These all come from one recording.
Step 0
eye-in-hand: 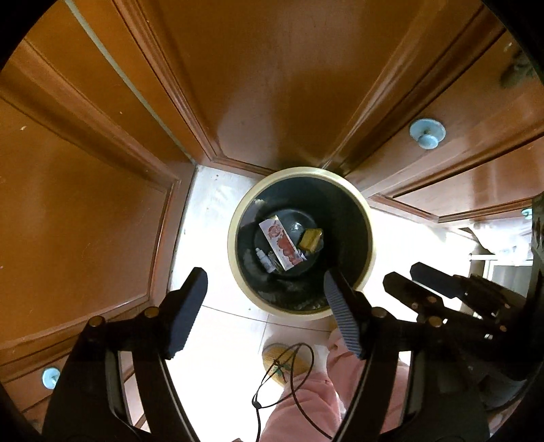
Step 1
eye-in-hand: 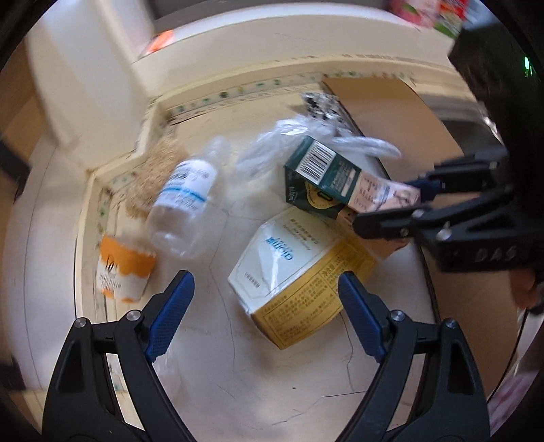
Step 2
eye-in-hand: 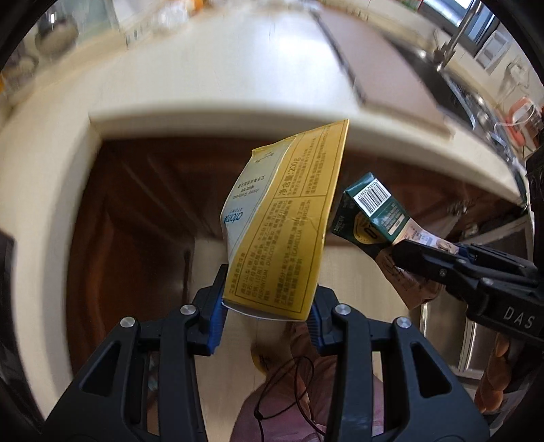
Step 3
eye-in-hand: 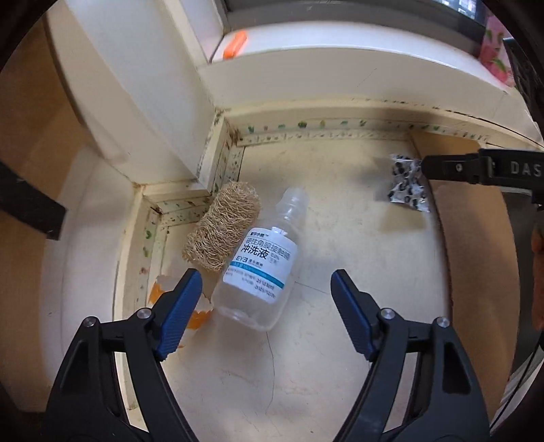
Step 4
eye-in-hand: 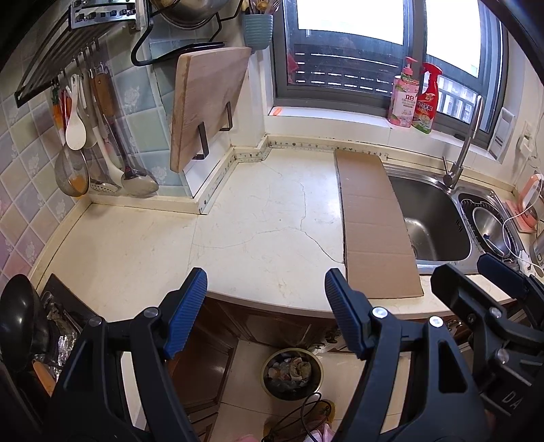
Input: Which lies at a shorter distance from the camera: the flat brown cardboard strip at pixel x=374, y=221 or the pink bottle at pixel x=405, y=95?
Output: the flat brown cardboard strip
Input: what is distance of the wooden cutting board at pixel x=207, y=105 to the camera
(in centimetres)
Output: around 35.8cm
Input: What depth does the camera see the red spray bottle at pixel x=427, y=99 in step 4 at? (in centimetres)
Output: around 50.6cm
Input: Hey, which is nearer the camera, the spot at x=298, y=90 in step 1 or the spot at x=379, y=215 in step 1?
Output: the spot at x=379, y=215 in step 1
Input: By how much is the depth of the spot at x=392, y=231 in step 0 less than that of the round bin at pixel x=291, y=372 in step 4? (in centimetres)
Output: 24.6cm
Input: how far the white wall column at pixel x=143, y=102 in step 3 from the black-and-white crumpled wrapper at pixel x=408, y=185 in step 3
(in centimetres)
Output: around 25.7cm
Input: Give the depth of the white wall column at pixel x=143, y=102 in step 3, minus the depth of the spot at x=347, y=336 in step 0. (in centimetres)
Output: 4.8cm
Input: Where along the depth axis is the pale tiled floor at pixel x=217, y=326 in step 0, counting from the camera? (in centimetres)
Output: around 49.7cm
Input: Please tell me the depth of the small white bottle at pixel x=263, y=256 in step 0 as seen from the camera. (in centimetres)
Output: around 47.1cm
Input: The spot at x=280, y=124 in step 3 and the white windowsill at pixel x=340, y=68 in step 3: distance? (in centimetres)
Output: around 10.7cm
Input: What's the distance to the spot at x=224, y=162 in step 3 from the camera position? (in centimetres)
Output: around 24.4cm
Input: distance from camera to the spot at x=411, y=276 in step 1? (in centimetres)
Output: around 15.5cm
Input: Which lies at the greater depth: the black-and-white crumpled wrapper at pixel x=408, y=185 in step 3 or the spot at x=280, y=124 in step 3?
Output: the spot at x=280, y=124 in step 3
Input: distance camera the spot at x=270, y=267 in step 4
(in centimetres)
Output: around 40.3cm
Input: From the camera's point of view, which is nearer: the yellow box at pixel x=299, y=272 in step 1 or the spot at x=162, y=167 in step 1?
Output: the yellow box at pixel x=299, y=272 in step 1
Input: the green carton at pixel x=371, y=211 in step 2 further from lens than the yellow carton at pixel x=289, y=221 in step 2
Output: yes
